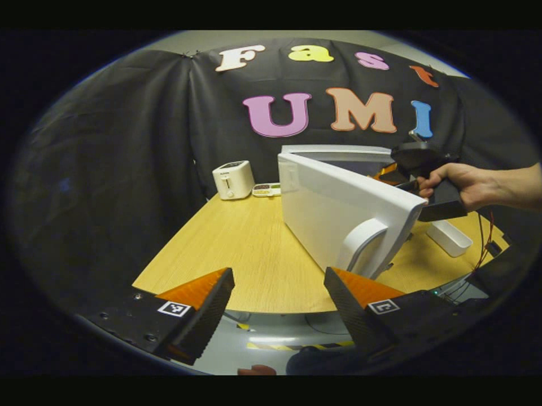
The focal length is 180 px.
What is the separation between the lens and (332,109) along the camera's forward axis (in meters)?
0.699

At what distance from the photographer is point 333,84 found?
0.634m

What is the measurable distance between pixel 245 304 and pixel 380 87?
107.0 centimetres

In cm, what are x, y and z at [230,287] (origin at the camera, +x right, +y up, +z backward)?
(-3.4, -7.8, -13.0)

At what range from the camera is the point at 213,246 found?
0.439 meters

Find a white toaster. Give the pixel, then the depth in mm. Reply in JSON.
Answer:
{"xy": [232, 179], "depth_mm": 691}

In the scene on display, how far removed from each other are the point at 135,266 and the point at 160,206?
0.321m

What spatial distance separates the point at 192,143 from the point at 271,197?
52.2 cm

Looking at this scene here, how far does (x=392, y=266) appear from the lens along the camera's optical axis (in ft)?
0.963

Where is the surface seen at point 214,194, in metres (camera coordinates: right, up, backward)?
(-0.315, 0.056, -0.966)

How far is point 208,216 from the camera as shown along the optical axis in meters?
0.609

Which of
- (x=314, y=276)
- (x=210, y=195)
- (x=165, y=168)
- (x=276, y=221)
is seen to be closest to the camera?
(x=314, y=276)

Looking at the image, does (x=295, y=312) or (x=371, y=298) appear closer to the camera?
(x=371, y=298)

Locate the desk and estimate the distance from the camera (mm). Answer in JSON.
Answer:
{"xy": [231, 248], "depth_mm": 425}

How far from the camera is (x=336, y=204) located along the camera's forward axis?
22.2 cm

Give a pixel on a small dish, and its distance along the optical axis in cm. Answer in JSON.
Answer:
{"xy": [266, 189], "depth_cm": 77.7}

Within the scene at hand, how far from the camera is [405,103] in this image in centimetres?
59.6

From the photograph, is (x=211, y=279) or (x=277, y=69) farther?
(x=277, y=69)

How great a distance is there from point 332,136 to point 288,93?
306 millimetres

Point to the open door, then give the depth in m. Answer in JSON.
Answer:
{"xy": [344, 208], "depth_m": 0.205}

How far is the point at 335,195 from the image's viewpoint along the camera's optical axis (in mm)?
220
